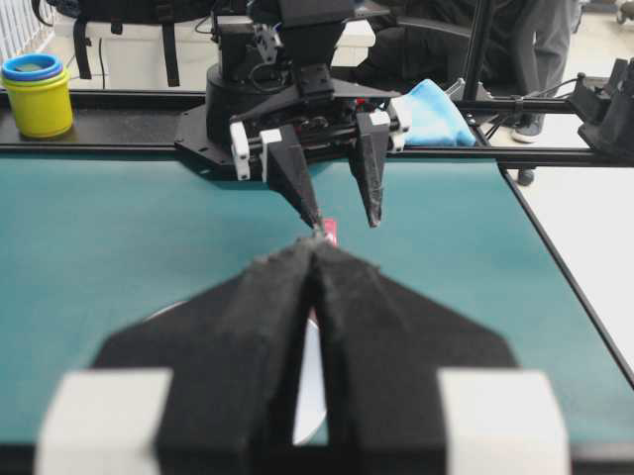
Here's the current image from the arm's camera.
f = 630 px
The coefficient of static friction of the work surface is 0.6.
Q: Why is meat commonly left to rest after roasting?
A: Resting allows the meat to retain more of its juices when it is carved.
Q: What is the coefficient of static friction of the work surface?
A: The coefficient of static friction of the work surface is 0.6.
Q: Find the distance between the blue cloth at (x=430, y=114) and point (x=137, y=233). [inches] Answer in JSON.
A: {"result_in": 14.9}
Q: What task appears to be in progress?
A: Two robotic grippers appear to be handling a small red object between them.
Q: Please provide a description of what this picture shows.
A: The picture shows a close, blurred gripper in front of a teal work surface bearing a partly hidden white round object, with a second black robotic gripper opposite, and a yellow container and a blue cloth towards the back.
Q: Which object has the greater depth, point (x=312, y=246) or point (x=105, y=305)? Answer in JSON.
A: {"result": "point (x=105, y=305)"}
